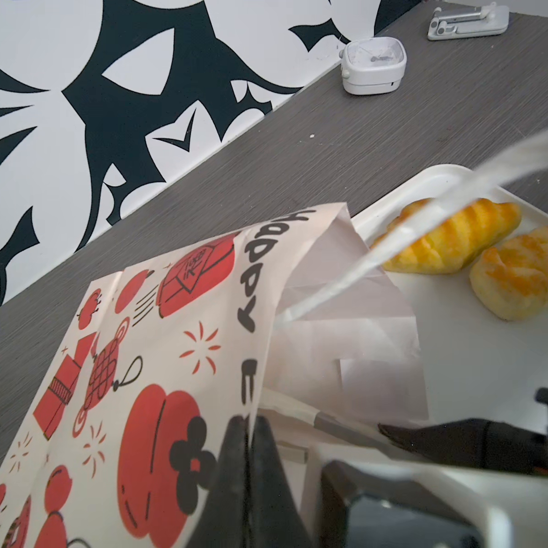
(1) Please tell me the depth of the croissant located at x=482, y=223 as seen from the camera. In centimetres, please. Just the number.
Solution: 29.0
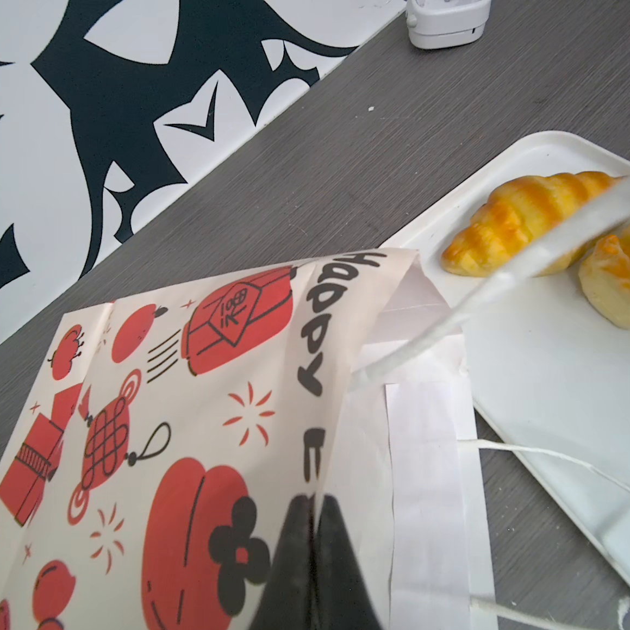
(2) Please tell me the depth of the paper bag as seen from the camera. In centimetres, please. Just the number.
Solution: 14.7
